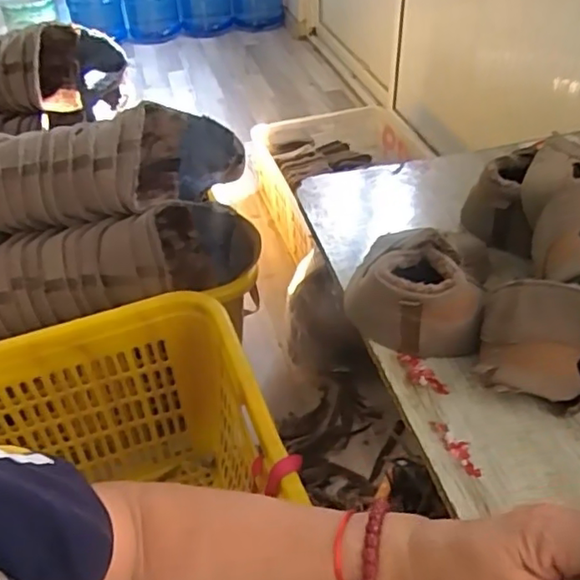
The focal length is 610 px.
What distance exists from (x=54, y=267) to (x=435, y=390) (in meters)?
0.665

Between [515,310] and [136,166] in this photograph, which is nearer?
[515,310]

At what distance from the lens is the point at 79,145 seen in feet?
3.301

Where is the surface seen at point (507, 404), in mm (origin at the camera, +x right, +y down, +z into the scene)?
(223, 118, 621)

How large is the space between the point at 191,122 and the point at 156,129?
0.062m

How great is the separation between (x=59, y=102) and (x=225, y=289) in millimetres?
730

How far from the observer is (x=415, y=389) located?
63.5cm

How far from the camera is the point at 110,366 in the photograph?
98.4 cm

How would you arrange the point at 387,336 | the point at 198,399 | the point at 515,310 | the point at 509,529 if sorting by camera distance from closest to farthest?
the point at 509,529 → the point at 515,310 → the point at 387,336 → the point at 198,399

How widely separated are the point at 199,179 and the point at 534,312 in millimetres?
592

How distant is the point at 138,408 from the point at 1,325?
268 mm

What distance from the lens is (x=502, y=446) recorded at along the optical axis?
57.9 centimetres

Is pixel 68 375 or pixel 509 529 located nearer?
pixel 509 529

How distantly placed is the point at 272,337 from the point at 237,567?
4.006 ft

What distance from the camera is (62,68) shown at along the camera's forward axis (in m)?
1.444

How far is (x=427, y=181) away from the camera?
3.179 feet

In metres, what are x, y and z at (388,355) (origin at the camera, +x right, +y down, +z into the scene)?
(0.108, 0.072, 0.669)

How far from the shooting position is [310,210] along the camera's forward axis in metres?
0.878

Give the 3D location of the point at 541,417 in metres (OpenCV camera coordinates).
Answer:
(0.251, 0.127, 0.604)

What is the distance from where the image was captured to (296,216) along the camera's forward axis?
65.61 inches

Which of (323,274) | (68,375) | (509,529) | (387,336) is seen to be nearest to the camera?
(509,529)

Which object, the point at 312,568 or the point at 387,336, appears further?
the point at 387,336

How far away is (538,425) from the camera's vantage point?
1.957 feet
